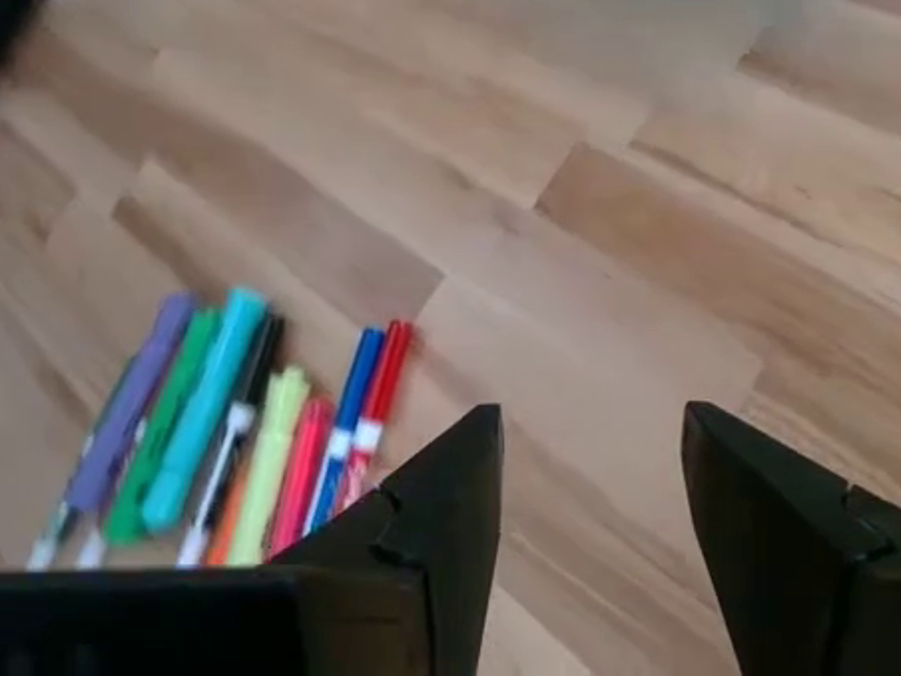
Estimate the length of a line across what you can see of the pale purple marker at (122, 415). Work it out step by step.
True span: about 12.2 cm
Opposite edges: (79, 509), (180, 293)
Span in the image = sqrt((180 - 79)^2 + (509 - 293)^2) = 238 px
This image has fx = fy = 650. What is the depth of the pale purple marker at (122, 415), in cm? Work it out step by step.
Distance from the camera = focal length * true span / span in the image = 650 * 12.2 / 238 = 33.3 cm
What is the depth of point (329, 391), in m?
0.307
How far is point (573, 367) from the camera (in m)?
0.266
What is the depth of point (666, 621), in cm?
23.1
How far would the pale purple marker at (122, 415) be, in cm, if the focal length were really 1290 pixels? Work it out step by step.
Distance from the camera = focal length * true span / span in the image = 1290 * 12.2 / 238 = 66.1 cm
